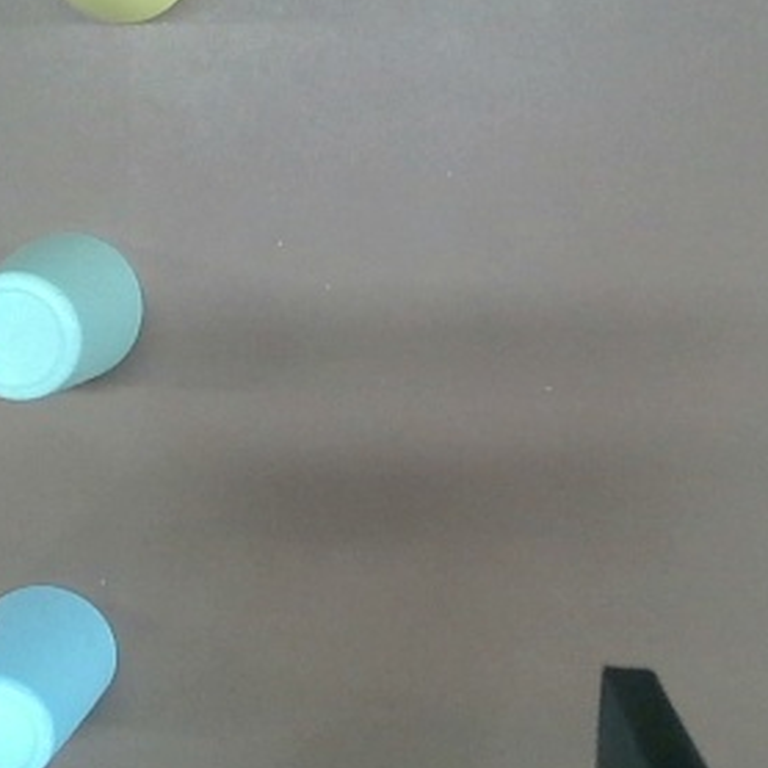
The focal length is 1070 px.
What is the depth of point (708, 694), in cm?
57.1
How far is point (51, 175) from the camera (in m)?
0.530
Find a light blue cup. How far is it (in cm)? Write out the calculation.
Location: (48, 324)
Edge pixels: (14, 251), (79, 382)
Size in pixels = √((79 − 14)² + (382 − 251)²) = 146 px
Actual size ≈ 6.6 cm
Distance = focal length × actual size / size in pixels = 1070 × 6.6 / 146 = 48.4 cm
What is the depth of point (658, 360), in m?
0.542
